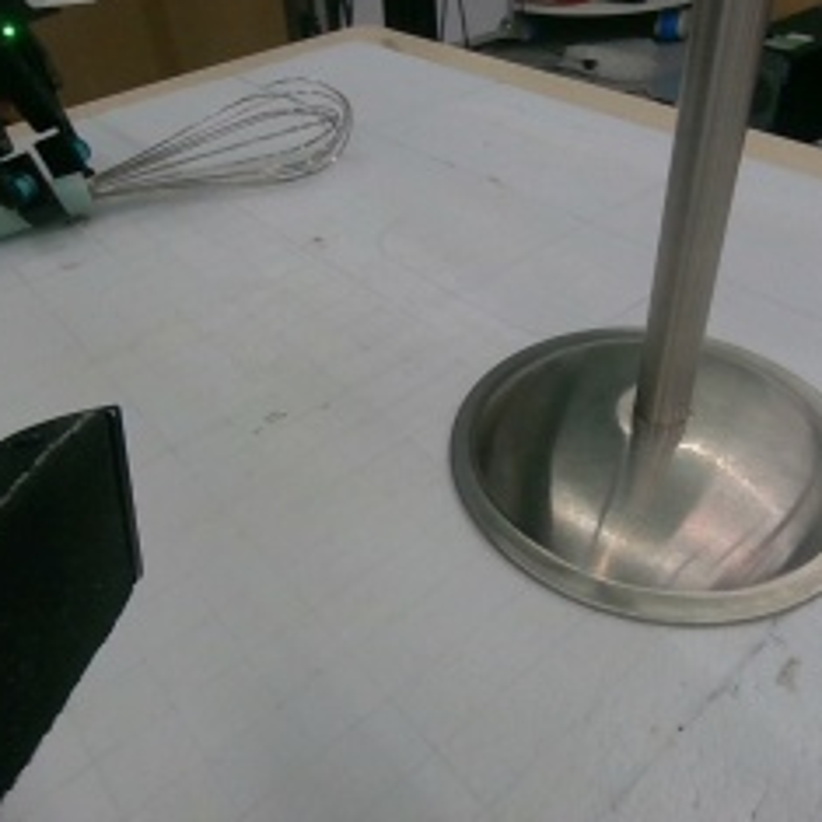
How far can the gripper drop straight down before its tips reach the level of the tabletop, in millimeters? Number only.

120

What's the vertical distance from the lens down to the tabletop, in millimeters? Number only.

198

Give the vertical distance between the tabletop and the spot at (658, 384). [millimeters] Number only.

35

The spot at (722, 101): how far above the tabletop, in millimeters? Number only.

129

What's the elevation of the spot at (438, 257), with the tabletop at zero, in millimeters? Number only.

0

